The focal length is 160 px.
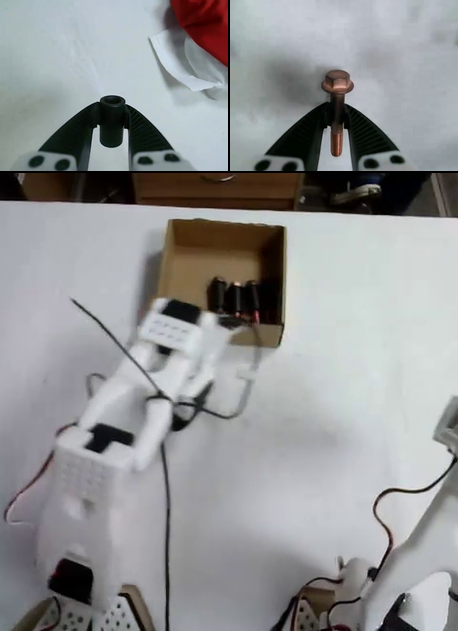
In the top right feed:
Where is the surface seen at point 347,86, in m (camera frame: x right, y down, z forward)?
(0.002, 0.000, 0.111)

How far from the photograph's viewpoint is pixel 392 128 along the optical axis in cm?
15.9

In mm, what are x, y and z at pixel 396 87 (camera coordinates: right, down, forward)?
(41, 2, 128)

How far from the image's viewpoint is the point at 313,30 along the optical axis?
0.10 meters

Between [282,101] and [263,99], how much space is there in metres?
0.01

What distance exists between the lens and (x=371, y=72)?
4.64 inches

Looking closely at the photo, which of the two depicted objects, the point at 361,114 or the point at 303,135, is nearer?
the point at 303,135

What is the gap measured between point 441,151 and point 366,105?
0.408ft

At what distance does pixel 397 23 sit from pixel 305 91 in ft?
0.26

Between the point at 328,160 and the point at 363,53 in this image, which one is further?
the point at 328,160

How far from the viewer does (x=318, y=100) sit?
0.13 metres

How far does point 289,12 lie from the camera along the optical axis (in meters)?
0.09

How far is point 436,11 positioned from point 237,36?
11.9 cm

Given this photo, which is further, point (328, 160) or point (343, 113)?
point (328, 160)

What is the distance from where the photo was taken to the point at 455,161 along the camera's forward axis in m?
0.21

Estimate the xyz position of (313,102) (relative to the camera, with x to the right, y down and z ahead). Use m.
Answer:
(-0.025, 0.013, 0.133)

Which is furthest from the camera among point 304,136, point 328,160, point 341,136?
point 328,160

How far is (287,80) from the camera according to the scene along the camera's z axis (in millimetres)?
118

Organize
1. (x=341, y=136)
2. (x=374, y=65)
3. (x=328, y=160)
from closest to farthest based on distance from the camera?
(x=374, y=65) → (x=341, y=136) → (x=328, y=160)

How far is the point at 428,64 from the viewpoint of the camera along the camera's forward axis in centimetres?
11.6

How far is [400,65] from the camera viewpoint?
0.378ft

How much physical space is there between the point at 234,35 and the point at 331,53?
59 mm

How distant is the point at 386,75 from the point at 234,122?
5.38 inches
